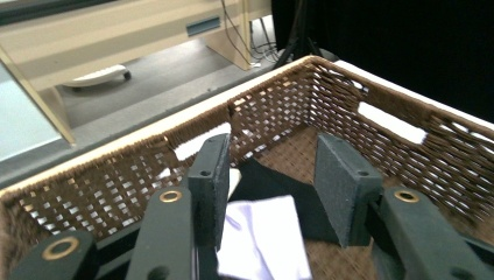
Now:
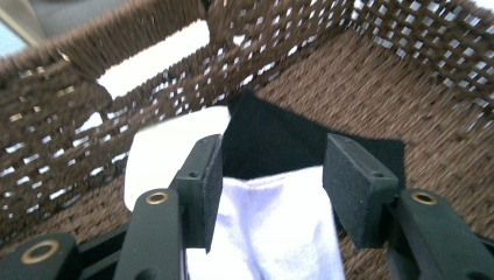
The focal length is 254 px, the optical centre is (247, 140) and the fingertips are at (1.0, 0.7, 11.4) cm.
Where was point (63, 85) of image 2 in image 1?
[158, 152]
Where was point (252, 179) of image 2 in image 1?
[255, 200]
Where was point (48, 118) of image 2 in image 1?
[146, 169]
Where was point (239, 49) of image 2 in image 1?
[245, 137]
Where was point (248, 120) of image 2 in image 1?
[252, 173]
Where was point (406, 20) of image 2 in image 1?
[338, 122]
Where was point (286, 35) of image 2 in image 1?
[272, 129]
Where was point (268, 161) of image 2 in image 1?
[263, 194]
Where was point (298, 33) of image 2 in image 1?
[280, 128]
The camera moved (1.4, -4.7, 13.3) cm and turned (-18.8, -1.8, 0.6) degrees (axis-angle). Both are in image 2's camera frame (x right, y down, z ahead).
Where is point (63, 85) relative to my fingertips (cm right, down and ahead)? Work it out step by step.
Match in image 1: (158, 152)
Lens distortion: small
Corrected for the turn = (158, 152) rotated by (18.8, 1.8, -0.6) degrees = (163, 68)
Parallax in x = 163 − 63 = 100 px
Pixels from centre = 163 − 247 = -84 px
Depth = (focal length × move right − pixels from centre × move ahead) ÷ parallax = (254 × 1.4 − (-84) × 13.3) ÷ 100 = (355.6 − (-1117.2)) ÷ 100 = 1472.8 ÷ 100 = 14.7 cm
Right of the camera ≈ -10.8 cm
Down from the camera ≈ -3.2 cm
From the fingertips = (right, down, depth) − fingertips = (-10.8, -3.2, 14.7) − (1.0, 0.7, 11.4) = (-11.8, -3.9, 3.3) cm
If I closed now, would that point be between the fingertips? no
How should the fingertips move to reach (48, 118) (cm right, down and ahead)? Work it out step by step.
Match in image 1: (146, 169)
Lens distortion: small
Corrected for the turn = (146, 169) rotated by (18.8, 1.8, -0.6) degrees = (154, 86)
Parallax in x = 154 − 48 = 106 px
Pixels from centre = 154 − 247 = -93 px
Depth = (focal length × move right − pixels from centre × move ahead) ÷ parallax = (254 × 1.4 − (-93) × 13.3) ÷ 106 = (355.6 − (-1236.9)) ÷ 106 = 1592.5 ÷ 106 = 15.0 cm
Right of the camera ≈ -11.9 cm
Down from the camera ≈ -1.3 cm
From the fingertips = (right, down, depth) − fingertips = (-11.9, -1.3, 15.0) − (1.0, 0.7, 11.4) = (-12.9, -2.0, 3.6) cm
If I closed now, would that point be between the fingertips? no
